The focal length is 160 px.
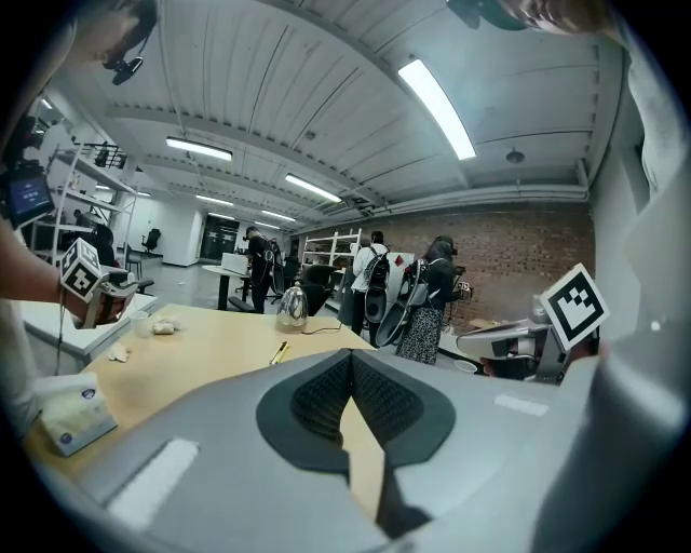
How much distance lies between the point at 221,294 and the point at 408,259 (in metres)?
2.982

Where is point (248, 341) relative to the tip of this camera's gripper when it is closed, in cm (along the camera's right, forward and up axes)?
(-39.0, 43.2, -22.0)

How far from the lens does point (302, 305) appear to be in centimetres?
75.1

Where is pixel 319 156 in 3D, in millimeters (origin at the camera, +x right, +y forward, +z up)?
(-490, 2398, 1948)

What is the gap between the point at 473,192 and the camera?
1857 millimetres

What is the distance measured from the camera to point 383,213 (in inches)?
137.68

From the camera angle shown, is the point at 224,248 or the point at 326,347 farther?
the point at 224,248

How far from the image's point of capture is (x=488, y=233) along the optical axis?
2042 millimetres

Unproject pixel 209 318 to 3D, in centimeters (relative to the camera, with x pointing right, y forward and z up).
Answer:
(-64.9, 61.5, -22.2)

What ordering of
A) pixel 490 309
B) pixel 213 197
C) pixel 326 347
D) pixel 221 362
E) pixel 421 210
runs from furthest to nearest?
pixel 213 197
pixel 421 210
pixel 490 309
pixel 326 347
pixel 221 362

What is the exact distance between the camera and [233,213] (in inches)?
179.24

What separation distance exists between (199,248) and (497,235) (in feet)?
24.732

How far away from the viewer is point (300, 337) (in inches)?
27.30

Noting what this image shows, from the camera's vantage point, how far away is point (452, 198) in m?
2.181

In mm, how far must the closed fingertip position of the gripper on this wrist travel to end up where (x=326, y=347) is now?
615

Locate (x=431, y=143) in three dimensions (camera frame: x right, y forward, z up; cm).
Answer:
(108.7, 166.1, 167.2)

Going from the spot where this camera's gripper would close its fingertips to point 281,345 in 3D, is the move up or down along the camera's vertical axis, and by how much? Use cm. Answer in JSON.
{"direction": "down", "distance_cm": 24.0}

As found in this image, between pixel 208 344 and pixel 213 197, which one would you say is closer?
pixel 208 344

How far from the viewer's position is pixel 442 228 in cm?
266.1

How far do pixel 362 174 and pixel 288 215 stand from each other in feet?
10.241

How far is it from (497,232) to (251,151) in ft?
14.285

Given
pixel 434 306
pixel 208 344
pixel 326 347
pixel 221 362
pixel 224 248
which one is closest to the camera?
pixel 221 362

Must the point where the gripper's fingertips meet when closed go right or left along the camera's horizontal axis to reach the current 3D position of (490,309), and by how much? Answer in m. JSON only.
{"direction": "right", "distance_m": 2.119}

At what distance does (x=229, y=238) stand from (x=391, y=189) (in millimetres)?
5100

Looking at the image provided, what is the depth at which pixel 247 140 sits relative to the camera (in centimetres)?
180.4

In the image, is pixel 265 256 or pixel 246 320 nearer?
pixel 246 320

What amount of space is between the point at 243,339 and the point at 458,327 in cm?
286.2
